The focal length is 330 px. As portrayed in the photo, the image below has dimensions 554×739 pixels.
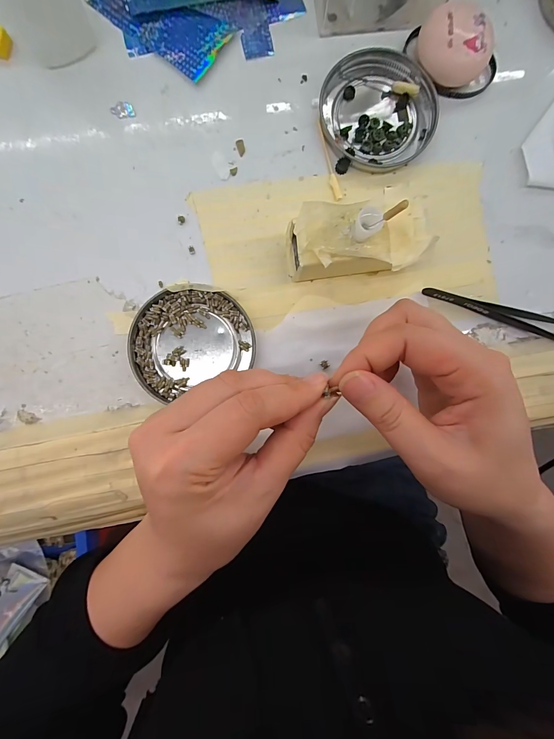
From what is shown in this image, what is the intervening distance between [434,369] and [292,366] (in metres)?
0.097

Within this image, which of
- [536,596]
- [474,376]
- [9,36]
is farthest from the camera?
[536,596]

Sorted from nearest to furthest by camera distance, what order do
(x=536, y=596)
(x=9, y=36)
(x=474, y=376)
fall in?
1. (x=474, y=376)
2. (x=9, y=36)
3. (x=536, y=596)

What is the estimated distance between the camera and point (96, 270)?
0.719ft

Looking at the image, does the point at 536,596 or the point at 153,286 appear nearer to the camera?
the point at 153,286

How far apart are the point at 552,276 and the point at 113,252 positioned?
305 mm

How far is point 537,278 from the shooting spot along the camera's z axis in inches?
9.08

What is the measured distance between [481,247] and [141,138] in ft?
0.808

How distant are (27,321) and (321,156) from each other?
0.228 metres

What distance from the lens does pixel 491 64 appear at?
0.227m

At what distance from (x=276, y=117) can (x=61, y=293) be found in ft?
0.622

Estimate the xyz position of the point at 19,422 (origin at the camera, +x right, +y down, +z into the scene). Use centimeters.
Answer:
(-17.0, 3.5, 21.4)

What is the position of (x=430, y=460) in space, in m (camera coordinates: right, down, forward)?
(0.069, 0.041, 0.147)

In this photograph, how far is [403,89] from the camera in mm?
222

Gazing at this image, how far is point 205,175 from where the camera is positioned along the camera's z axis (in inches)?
8.77

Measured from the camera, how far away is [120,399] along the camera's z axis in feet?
0.715

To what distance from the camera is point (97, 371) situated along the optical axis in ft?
0.712

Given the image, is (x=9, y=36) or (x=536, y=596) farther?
(x=536, y=596)

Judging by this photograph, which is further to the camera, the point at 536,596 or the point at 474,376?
the point at 536,596

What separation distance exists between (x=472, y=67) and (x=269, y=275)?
19.0 centimetres

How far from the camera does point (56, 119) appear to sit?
8.66 inches

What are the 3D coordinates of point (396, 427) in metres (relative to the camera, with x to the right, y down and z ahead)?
(0.054, 0.027, 0.148)

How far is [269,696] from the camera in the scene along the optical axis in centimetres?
16.3
